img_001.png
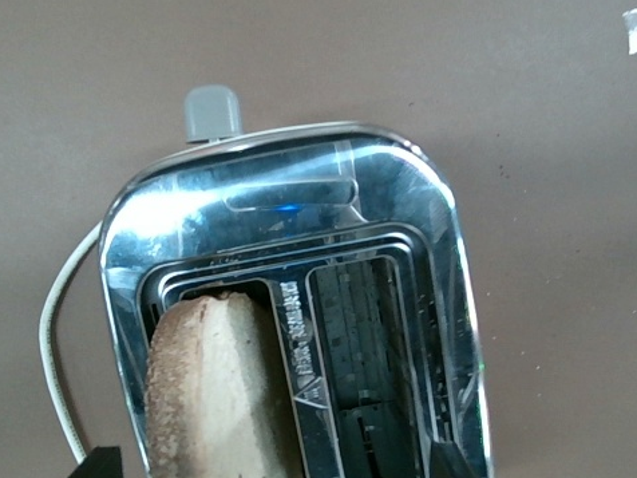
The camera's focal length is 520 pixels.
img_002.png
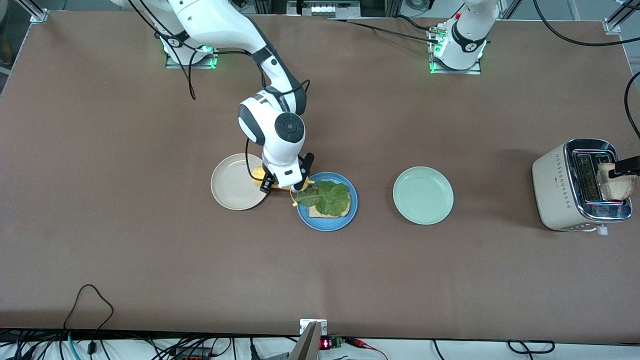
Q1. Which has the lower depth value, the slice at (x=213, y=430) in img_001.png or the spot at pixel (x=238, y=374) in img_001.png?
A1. The slice at (x=213, y=430) in img_001.png

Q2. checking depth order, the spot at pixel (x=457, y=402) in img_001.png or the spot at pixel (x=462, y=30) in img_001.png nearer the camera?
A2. The spot at pixel (x=457, y=402) in img_001.png

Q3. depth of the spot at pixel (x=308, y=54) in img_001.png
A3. 374 millimetres

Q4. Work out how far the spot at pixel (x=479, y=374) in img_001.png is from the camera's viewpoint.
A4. 221 millimetres

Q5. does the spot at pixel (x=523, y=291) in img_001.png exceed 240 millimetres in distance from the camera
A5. Yes

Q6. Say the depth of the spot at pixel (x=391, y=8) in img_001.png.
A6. 373 millimetres

